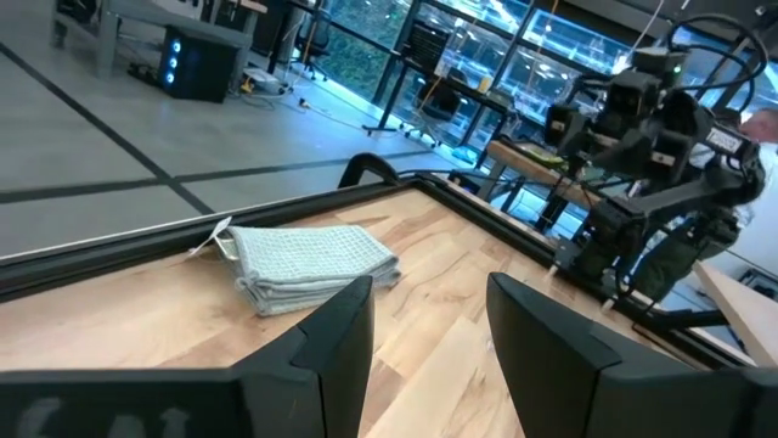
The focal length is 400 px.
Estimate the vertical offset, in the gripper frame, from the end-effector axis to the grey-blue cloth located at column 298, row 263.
down by 11.4 cm
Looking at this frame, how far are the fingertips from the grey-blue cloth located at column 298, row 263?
roughly 29.7 cm
